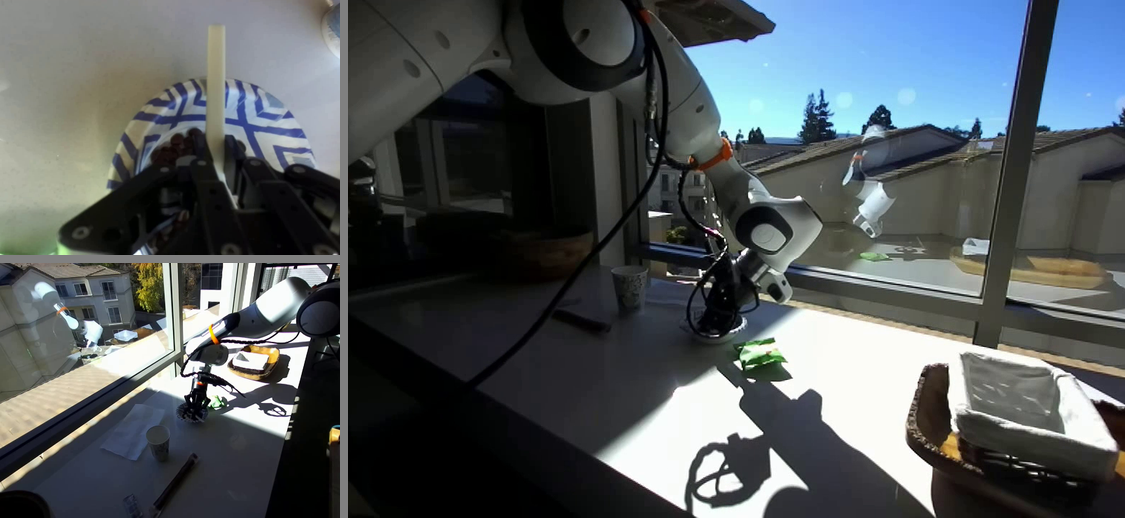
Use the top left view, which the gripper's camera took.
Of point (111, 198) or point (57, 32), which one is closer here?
point (111, 198)

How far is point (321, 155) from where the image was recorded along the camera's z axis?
0.795 feet

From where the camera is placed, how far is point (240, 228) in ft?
0.25

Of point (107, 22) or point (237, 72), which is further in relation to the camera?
point (237, 72)

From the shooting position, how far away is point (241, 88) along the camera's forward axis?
16.8cm

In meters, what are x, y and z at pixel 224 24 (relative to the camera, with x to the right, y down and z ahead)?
(0.047, -0.088, 0.224)

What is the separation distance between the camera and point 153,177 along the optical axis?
0.373 ft

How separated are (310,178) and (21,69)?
0.536 ft

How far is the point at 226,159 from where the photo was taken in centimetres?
15.5

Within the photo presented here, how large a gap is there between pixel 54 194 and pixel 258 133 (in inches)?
5.54

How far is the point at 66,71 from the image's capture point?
0.532 ft

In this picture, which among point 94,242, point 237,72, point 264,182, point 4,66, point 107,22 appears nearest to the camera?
point 94,242

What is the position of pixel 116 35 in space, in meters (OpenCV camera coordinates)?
(-0.038, -0.064, 0.180)

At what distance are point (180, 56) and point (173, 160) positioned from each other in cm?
8.0

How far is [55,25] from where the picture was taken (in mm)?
164

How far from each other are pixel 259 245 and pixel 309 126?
0.645ft

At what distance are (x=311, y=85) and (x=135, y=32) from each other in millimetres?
177

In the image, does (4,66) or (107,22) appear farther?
(107,22)

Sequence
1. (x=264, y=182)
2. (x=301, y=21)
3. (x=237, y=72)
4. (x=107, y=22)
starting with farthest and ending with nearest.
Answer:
(x=301, y=21) > (x=237, y=72) > (x=107, y=22) > (x=264, y=182)

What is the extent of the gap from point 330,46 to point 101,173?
26.5cm

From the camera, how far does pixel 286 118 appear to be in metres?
0.18

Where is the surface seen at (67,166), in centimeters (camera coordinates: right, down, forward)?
(-6.0, 2.3, 15.2)

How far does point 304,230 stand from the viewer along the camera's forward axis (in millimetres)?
76
